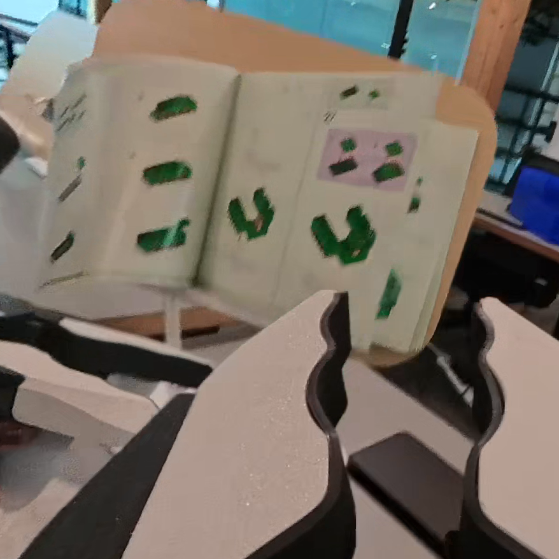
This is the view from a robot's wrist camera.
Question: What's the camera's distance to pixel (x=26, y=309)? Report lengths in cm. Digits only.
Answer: 27.8

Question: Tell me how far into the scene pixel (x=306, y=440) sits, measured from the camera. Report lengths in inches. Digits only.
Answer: 3.2

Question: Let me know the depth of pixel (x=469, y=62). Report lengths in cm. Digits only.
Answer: 268.3

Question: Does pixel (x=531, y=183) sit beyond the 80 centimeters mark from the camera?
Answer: Yes

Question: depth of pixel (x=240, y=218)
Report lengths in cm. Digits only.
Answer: 43.4

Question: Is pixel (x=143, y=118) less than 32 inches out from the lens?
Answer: Yes

